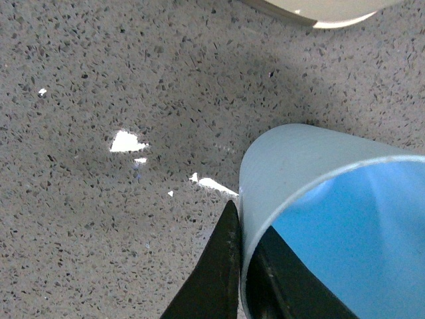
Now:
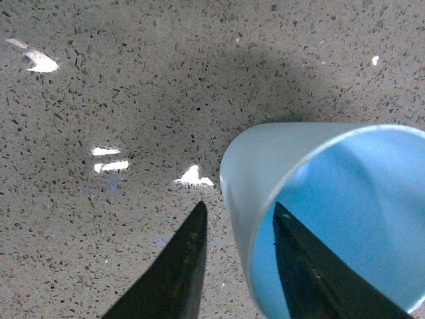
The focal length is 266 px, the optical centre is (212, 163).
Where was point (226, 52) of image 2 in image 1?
out of view
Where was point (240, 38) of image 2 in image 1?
out of view
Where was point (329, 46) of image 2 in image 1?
out of view
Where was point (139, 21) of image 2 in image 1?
out of view
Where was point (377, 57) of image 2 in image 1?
out of view
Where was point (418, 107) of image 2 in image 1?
out of view
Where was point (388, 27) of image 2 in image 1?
out of view
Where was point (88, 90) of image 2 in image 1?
[405, 80]
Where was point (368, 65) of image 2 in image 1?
out of view
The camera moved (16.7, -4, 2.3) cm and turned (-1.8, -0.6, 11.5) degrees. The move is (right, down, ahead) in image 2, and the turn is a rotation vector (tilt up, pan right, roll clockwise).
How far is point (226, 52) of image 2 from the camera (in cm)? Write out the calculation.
In image 1: out of view, so can't triangulate
Depth: about 14.1 cm
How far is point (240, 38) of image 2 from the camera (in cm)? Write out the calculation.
In image 1: out of view, so can't triangulate
Depth: about 14.1 cm
